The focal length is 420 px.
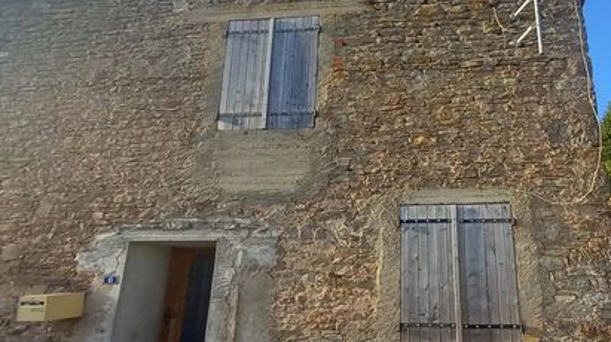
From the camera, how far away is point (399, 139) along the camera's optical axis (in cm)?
505

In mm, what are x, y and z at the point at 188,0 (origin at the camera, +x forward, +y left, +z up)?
(6653, 1555, 2396)

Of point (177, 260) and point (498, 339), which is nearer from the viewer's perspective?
point (498, 339)

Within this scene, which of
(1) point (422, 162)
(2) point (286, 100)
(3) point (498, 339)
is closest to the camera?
(3) point (498, 339)

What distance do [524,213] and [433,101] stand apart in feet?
5.73

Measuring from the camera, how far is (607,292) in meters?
3.84

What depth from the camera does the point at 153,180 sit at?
5.71m

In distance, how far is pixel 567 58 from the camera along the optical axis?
4.81 metres

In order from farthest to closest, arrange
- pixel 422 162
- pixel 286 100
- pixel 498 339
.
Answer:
1. pixel 286 100
2. pixel 422 162
3. pixel 498 339

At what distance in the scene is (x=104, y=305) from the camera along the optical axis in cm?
529

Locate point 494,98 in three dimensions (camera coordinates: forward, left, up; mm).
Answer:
(4895, -2342, 891)

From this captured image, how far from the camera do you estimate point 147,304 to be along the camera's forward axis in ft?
18.8

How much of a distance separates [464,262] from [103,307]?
4166 mm

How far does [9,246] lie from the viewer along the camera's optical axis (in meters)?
5.89

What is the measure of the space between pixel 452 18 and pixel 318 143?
2426 mm

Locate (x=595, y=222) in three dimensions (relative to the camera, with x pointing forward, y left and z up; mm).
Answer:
(4100, -3209, -554)

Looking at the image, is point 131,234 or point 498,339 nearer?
point 498,339

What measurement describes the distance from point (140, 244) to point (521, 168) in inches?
184

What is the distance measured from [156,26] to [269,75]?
1877 mm

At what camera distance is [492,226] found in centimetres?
441

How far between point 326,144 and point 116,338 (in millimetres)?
3291

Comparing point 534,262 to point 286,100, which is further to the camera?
point 286,100

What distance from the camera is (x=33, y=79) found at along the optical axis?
6.76 m
